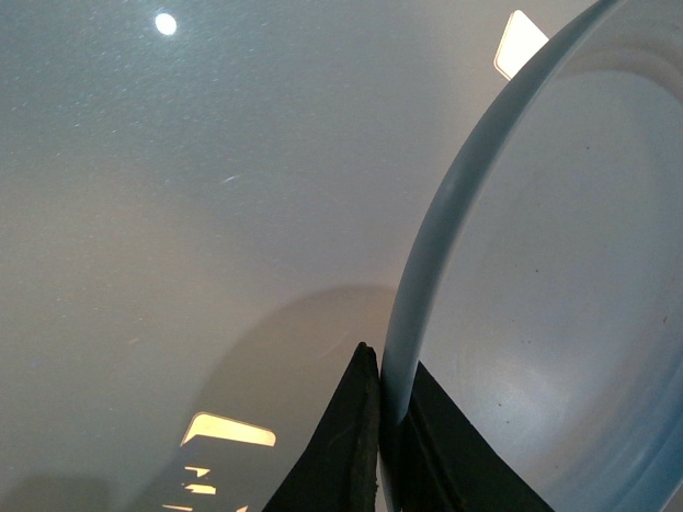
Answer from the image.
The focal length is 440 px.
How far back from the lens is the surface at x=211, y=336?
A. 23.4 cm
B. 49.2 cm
A
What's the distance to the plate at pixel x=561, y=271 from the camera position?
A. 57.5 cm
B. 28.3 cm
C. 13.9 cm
C
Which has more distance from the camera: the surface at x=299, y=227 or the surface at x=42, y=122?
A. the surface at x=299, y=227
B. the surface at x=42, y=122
A
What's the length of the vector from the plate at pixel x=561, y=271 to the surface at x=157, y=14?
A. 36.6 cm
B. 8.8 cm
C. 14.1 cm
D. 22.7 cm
D
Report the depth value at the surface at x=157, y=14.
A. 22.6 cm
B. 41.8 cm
A
